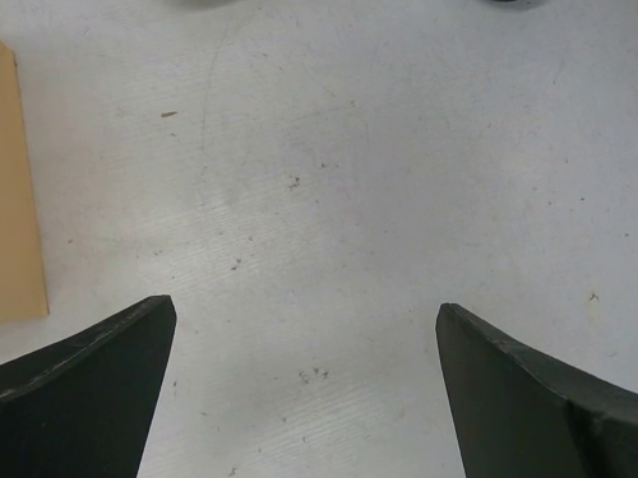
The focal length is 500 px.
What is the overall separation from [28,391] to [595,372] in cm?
43.3

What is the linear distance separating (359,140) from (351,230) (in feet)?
0.239

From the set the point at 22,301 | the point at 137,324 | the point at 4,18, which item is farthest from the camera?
the point at 4,18

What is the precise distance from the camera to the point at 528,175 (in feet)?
1.367

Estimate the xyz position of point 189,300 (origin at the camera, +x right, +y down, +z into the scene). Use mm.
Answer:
(-99, 47, 383)

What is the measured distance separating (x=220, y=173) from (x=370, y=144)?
12.2 cm

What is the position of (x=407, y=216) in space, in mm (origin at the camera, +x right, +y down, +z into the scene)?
(71, -18, 404)

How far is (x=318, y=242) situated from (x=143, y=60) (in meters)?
0.200

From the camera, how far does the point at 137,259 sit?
0.383 m

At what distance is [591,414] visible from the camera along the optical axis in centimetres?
6.8

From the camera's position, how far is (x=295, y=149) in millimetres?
402

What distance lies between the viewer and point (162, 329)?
0.466 feet

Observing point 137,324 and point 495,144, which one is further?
point 495,144

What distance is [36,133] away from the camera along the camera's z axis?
386 mm

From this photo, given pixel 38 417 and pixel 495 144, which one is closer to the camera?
pixel 38 417

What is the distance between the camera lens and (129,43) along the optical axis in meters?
0.400

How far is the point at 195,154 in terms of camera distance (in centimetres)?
39.5

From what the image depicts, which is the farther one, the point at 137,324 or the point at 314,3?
the point at 314,3

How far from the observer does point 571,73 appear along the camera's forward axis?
42.9 centimetres

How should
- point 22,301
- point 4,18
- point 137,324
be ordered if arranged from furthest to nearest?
point 4,18 → point 22,301 → point 137,324

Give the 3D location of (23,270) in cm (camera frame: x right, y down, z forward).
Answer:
(-20.6, 2.2, 34.7)

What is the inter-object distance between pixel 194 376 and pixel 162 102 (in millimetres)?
215

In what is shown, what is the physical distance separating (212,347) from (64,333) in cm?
11.1
